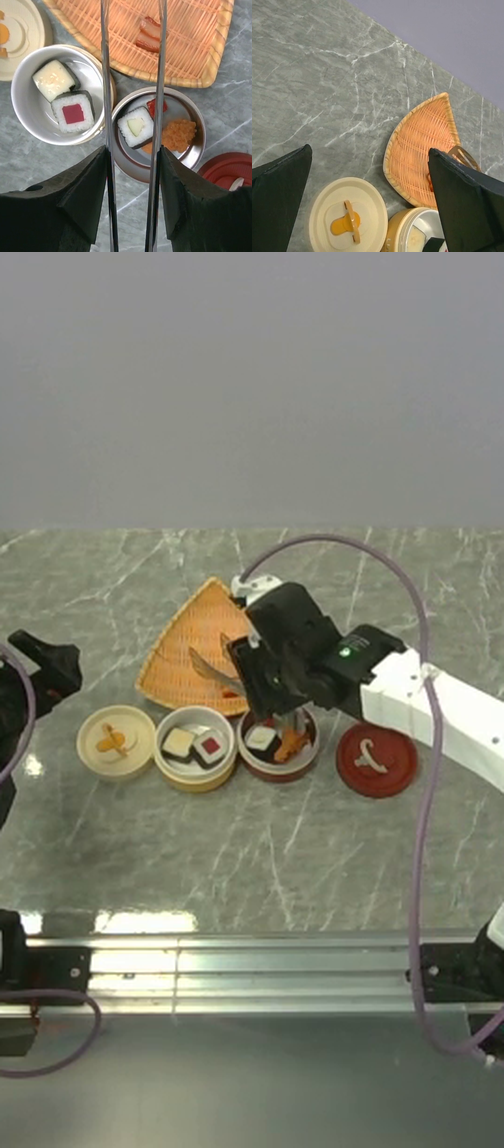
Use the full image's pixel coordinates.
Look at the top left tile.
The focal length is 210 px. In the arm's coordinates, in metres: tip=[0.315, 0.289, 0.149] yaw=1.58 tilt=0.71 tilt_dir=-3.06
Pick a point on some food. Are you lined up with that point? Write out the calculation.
Food: at (149, 32)
Spot straight below the gripper: (142, 127)
Offset right in the image ≈ 0.007 m
Offset up in the image ≈ 0.110 m
Image right, in the arm's axes = (cos(yaw), sin(yaw)) = (cos(1.58), sin(1.58)) = (-0.009, 1.000)
Image up, in the arm's axes = (-sin(yaw), cos(yaw)) = (-1.000, -0.009)
Move = offset right × image right + offset up × image up = 0.007 × (-0.009, 1.000) + 0.110 × (-1.000, -0.009) = (-0.110, 0.006) m
Target = tip + move = (0.315, 0.289) + (-0.110, 0.006) = (0.205, 0.295) m
Length of the move = √((-0.110)² + 0.006²) = 0.110 m
Lined up (within 0.02 m)? 0.110 ≥ 0.02, so no
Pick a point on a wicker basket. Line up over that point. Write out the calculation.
Wicker basket: at (199, 57)
Spot straight below the gripper: (142, 127)
Offset right in the image ≈ 0.066 m
Offset up in the image ≈ 0.079 m
Image right, in the arm's axes = (cos(yaw), sin(yaw)) = (cos(1.58), sin(1.58)) = (-0.009, 1.000)
Image up, in the arm's axes = (-sin(yaw), cos(yaw)) = (-1.000, -0.009)
Move = offset right × image right + offset up × image up = 0.066 × (-0.009, 1.000) + 0.079 × (-1.000, -0.009) = (-0.080, 0.065) m
Target = tip + move = (0.315, 0.289) + (-0.080, 0.065) = (0.235, 0.354) m
Length of the move = √((-0.080)² + 0.065²) = 0.103 m
Already lined up (within 0.02 m)? 0.103 ≥ 0.02, so no
